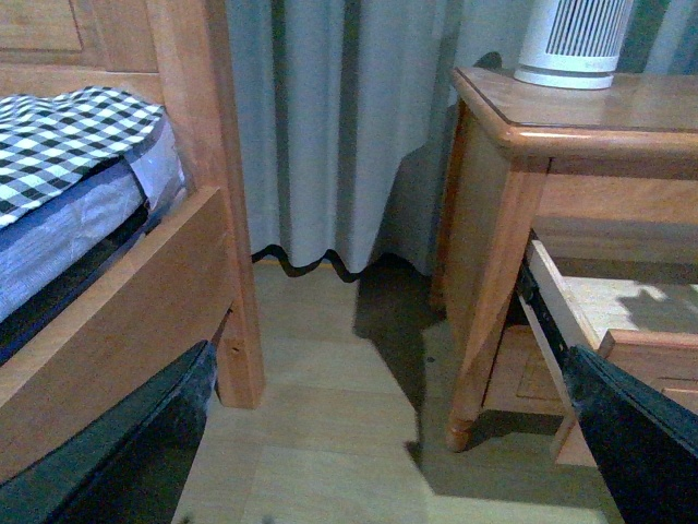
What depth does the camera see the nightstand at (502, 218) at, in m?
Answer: Close to 0.435 metres.
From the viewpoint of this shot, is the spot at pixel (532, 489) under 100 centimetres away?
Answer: yes
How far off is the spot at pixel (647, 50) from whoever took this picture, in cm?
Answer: About 70.8 centimetres.
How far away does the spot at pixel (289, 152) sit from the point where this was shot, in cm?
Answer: It's about 88.9 centimetres away.
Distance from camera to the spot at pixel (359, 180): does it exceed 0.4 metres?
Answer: yes
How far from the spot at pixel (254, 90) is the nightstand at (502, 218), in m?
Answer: Straight line: 0.579 metres.
